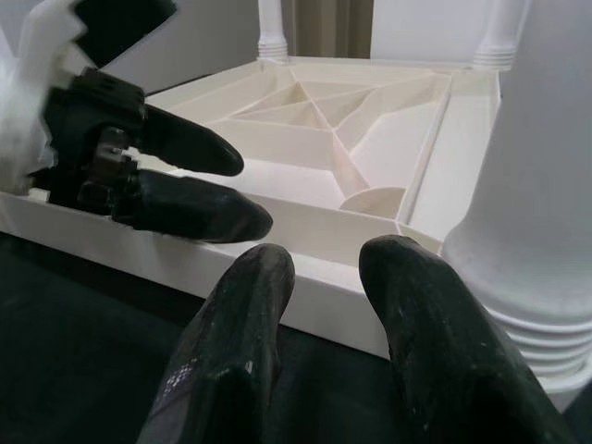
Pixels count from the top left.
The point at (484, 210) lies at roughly 0.094 m from the camera.
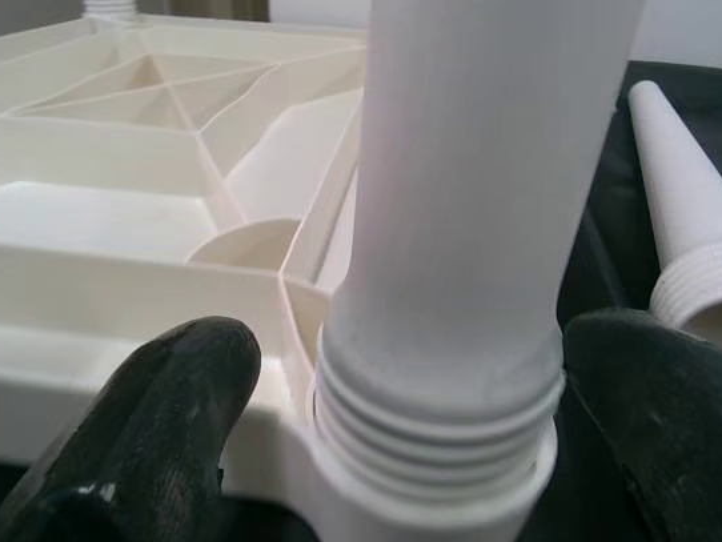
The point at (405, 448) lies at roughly 0.078 m from the camera.
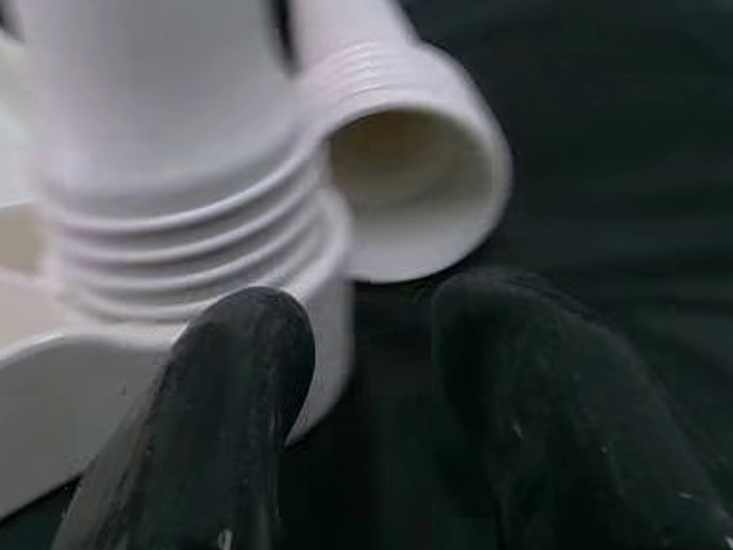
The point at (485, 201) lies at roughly 0.142 m from the camera.
